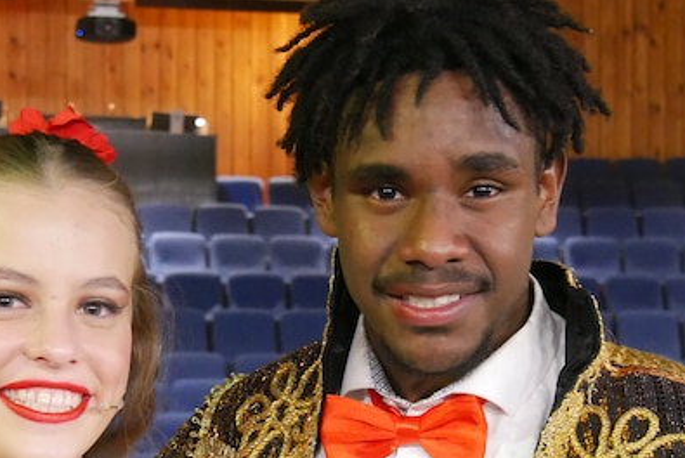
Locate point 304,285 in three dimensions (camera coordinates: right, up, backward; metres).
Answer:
(-0.19, -0.28, -7.73)

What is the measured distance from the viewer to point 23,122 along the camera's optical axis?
1858mm

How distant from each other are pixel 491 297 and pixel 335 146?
0.24 m

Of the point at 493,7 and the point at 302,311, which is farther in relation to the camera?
the point at 302,311

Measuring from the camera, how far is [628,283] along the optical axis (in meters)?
7.95

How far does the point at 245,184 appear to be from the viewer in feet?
34.1

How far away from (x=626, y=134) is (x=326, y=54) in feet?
35.5

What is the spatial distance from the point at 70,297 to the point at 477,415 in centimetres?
46

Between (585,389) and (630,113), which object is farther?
(630,113)

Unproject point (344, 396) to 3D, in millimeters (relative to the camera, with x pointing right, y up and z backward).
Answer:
(2, -196, -1852)

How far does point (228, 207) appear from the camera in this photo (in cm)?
902

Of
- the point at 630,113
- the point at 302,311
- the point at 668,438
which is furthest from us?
the point at 630,113

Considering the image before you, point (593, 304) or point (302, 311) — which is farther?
point (302, 311)

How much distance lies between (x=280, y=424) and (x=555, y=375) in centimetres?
34

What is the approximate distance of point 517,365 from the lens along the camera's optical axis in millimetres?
1787

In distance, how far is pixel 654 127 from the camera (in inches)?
489

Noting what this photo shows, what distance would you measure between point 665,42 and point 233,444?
10993 millimetres

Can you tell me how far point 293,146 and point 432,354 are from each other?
0.32 metres

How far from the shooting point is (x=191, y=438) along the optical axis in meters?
2.03

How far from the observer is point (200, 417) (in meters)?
2.04

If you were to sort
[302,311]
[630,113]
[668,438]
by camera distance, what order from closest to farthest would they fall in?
1. [668,438]
2. [302,311]
3. [630,113]

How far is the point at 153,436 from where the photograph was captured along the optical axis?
2124 mm

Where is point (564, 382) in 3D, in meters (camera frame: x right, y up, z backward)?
(0.24, -0.17, -1.74)
